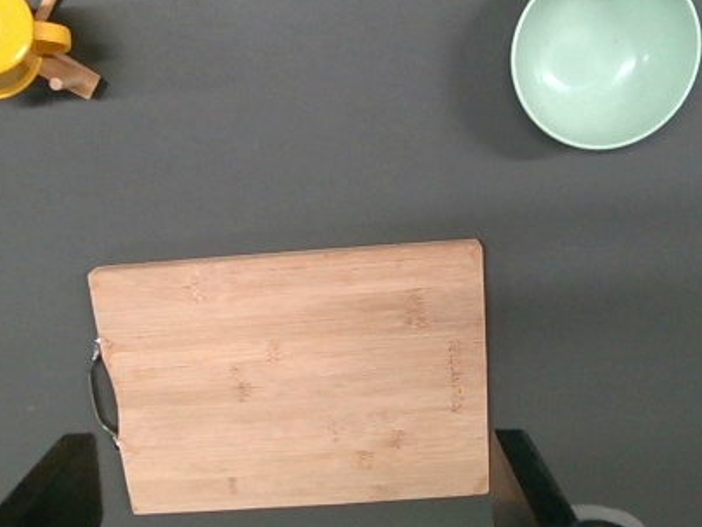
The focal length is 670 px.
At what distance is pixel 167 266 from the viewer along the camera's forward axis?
562mm

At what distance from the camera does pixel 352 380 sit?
591mm

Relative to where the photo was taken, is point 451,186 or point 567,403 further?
point 567,403

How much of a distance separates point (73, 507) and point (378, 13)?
0.453 metres

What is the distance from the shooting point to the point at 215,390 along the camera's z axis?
59.5 centimetres

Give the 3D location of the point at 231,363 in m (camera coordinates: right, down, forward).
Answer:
(-0.104, 0.086, 0.587)

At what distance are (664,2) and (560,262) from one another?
0.714 ft

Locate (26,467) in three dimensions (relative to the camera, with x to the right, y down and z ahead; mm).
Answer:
(-304, 191, 635)

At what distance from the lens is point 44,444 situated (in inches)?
24.71

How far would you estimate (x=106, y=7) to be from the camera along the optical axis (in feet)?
1.673

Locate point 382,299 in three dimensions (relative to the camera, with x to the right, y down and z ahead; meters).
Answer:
(0.026, 0.029, 0.568)

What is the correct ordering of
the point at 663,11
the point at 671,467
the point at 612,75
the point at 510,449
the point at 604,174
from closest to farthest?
the point at 510,449 → the point at 663,11 → the point at 612,75 → the point at 604,174 → the point at 671,467

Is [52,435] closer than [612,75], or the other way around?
[612,75]

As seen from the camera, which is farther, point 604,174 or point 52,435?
point 52,435

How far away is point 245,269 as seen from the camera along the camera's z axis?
1.842 feet

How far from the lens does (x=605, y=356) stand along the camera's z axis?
601 millimetres

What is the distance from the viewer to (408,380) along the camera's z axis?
0.591 meters

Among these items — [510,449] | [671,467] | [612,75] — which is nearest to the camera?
[510,449]

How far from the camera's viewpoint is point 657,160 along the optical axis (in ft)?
1.799

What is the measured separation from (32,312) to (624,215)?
517 mm

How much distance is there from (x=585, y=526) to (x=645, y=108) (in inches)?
18.02

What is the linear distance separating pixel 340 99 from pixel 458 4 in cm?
11.7

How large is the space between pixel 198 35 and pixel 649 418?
51.5 centimetres
